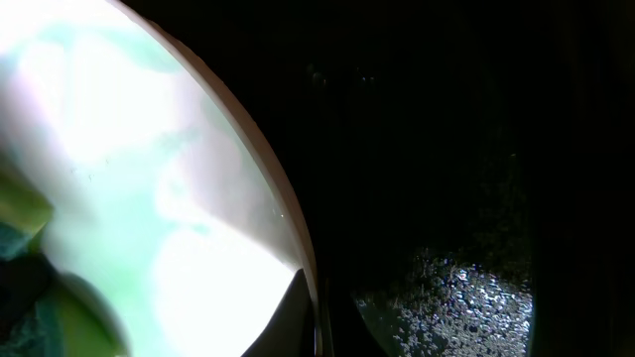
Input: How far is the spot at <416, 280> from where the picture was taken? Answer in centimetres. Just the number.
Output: 8.8
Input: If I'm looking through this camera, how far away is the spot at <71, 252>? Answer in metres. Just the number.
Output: 0.139
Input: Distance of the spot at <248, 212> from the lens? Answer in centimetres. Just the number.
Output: 9.9
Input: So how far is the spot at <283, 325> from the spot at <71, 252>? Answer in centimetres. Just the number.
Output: 12.7
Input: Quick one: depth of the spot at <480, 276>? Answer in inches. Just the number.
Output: 3.2
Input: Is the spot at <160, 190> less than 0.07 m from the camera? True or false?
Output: false
